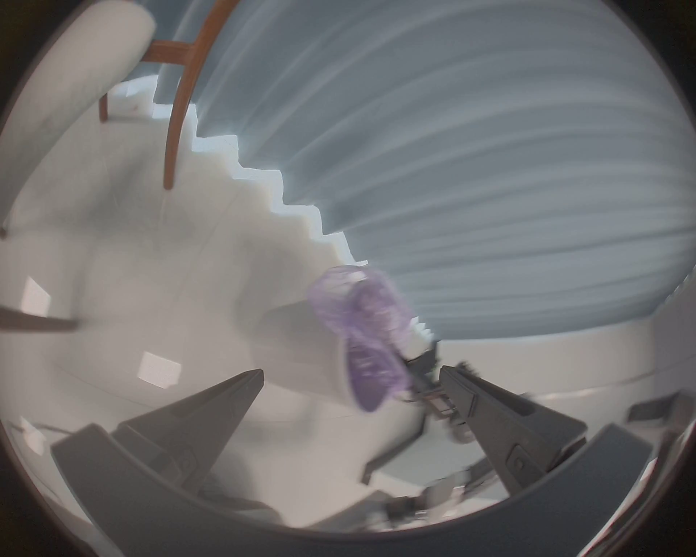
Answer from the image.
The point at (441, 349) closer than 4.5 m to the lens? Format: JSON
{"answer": true}

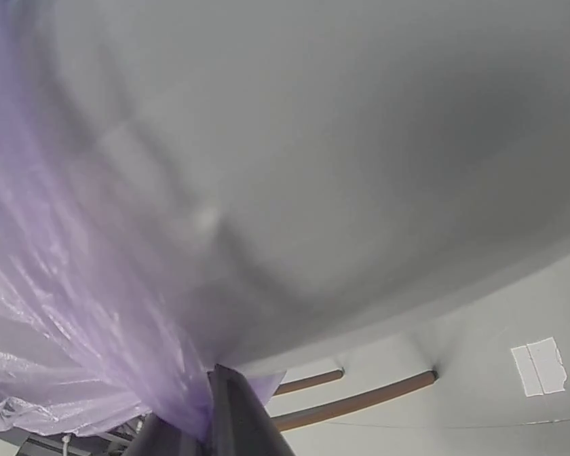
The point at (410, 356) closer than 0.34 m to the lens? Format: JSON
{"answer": false}

